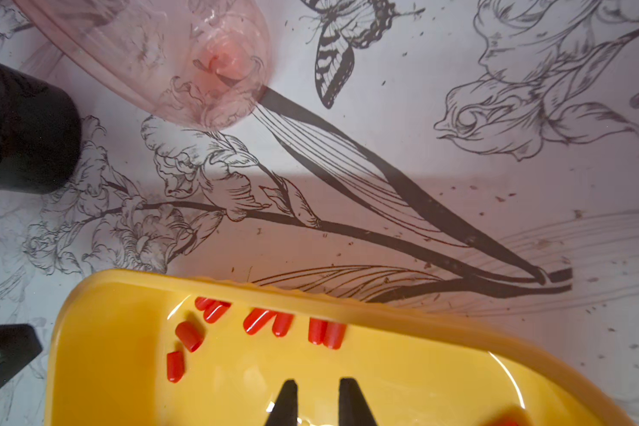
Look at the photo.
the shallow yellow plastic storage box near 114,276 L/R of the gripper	left
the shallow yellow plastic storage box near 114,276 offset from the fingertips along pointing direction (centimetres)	5.1
